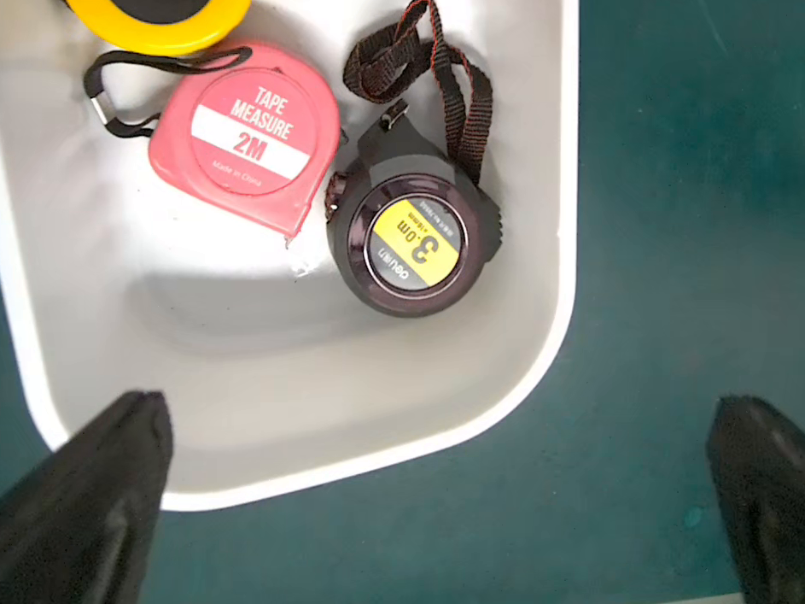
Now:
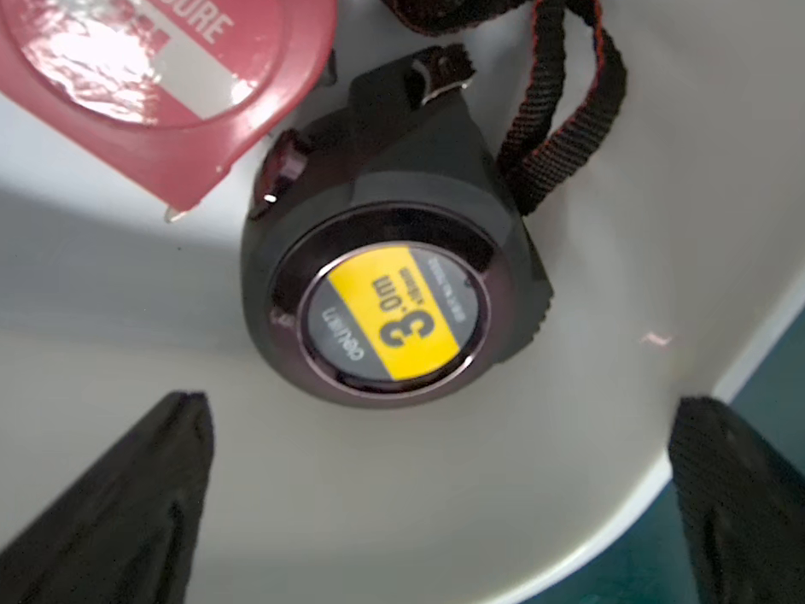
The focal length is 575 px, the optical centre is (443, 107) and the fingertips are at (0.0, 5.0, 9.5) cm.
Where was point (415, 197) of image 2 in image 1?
[399, 172]
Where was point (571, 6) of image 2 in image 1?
[451, 61]
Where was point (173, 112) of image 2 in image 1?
[277, 180]
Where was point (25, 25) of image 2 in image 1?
[207, 162]
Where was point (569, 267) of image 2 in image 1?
[506, 195]
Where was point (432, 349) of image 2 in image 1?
[443, 258]
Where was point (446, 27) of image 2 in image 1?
[392, 95]
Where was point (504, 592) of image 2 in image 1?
[506, 396]
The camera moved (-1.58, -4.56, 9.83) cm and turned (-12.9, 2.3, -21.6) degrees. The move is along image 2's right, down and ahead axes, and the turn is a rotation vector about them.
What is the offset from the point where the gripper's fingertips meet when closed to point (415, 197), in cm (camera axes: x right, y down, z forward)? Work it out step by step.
Same point in image 1: (399, 172)
Lens distortion: small
Corrected for the turn = (399, 172) rotated by (12.9, -2.3, 21.6) degrees = (379, 20)
Parallax in y = 20 - 197 = -177 px
Pixels from centre = 20 - 107 = -87 px
Depth = (focal length * move down - pixels from centre * move ahead) / parallax = (575 * (-4.56) - (-87) * 9.83) / (-177) = (-2622 - (-855.21)) / (-177) = -1766.79 / (-177) = 10.0 cm
Right of the camera = (x - centre x) * depth / focal length = (415 - 443) * 10.0 / 575 = -0.5 cm
Down from the camera = (y - centre y) * depth / focal length = (197 - 107) * 10.0 / 575 = 1.6 cm
From the fingertips = (right, down, depth) - fingertips = (-0.5, 1.6, 10.0) - (0.0, 5.0, 9.5) = (-0.5, -3.4, 0.5) cm
Between the fingers? no
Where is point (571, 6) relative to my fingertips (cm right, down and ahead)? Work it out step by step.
Same point in image 1: (451, 61)
Lens distortion: small
Corrected for the turn = (451, 61) rotated by (12.9, -2.3, 21.6) degrees = (470, -69)
Parallax in x = 470 - 571 = -101 px
Pixels from centre = 470 - 443 = 27 px
Depth = (focal length * move right - pixels from centre * move ahead) / parallax = (575 * (-1.58) - 27 * 9.83) / (-101) = (-908.5 - 265.41) / (-101) = -1173.91 / (-101) = 11.6 cm
Right of the camera = (x - centre x) * depth / focal length = (571 - 443) * 11.6 / 575 = 2.6 cm
Down from the camera = (y - centre y) * depth / focal length = (6 - 107) * 11.6 / 575 = -2.0 cm
From the fingertips = (right, down, depth) - fingertips = (2.6, -2.0, 11.6) - (0.0, 5.0, 9.5) = (2.6, -7.0, 2.1) cm
Between the fingers? no
